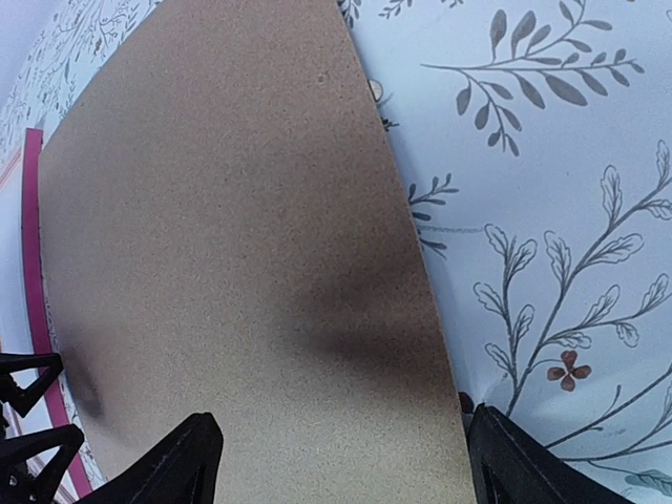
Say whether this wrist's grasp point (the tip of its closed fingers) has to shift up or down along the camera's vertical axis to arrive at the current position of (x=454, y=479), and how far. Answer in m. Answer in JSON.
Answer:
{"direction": "down", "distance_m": 0.023}

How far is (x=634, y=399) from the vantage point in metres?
0.072

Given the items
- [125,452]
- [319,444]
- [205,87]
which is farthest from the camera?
[125,452]

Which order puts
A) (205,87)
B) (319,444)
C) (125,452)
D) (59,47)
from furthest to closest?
(59,47)
(125,452)
(205,87)
(319,444)

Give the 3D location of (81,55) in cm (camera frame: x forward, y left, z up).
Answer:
(21.9, 21.9, 16.6)

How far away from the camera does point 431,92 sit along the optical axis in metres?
0.098

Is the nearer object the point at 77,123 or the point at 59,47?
the point at 77,123

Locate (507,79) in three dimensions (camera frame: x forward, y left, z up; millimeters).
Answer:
(87, -49, 49)

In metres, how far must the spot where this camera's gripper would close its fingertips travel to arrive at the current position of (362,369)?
0.023

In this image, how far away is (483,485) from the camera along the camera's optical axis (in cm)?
7.7

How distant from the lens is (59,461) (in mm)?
159

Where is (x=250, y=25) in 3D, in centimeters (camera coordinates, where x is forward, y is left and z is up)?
(12.9, 3.7, 9.6)

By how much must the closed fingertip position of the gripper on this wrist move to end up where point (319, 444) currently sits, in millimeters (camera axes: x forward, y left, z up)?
(26, 8, -20)

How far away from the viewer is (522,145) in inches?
3.42

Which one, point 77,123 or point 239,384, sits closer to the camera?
point 239,384

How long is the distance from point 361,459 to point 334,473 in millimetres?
15

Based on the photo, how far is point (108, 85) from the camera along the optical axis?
0.611 ft

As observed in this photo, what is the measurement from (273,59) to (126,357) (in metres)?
0.177

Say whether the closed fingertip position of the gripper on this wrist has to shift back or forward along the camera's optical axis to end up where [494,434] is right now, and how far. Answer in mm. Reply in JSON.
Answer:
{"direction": "back", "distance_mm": 18}

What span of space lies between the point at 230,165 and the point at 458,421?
12.2 cm

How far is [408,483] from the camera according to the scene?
4.08 inches

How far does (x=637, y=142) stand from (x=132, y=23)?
271mm

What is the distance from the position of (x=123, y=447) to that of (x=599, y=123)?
0.308 m

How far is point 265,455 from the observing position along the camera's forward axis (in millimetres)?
132

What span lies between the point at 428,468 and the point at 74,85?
0.348 m

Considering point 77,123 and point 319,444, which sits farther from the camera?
point 77,123

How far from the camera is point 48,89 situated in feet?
0.847
